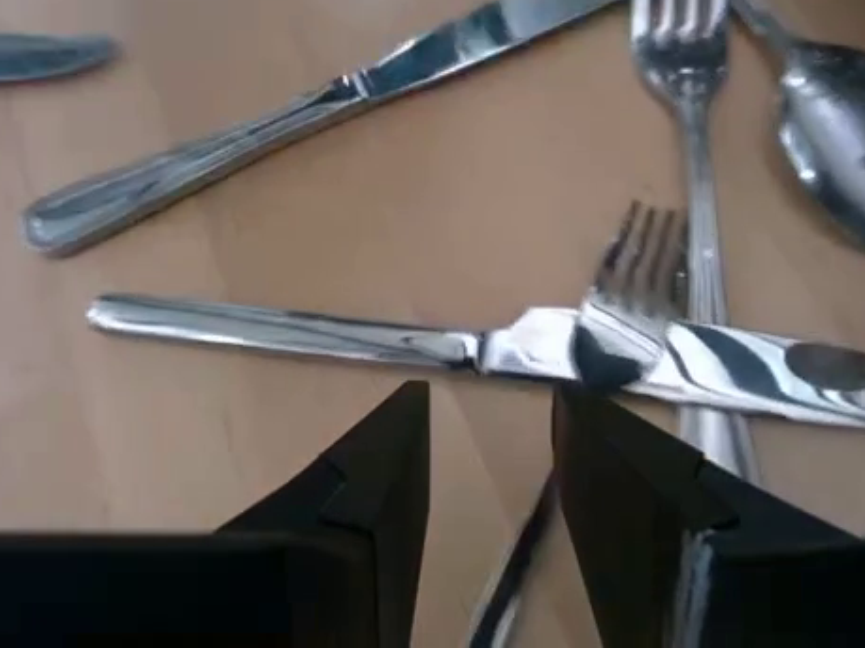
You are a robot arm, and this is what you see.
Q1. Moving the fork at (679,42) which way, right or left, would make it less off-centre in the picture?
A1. left

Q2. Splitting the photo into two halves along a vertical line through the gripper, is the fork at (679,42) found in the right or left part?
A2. right

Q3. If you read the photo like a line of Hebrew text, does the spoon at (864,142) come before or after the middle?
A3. before

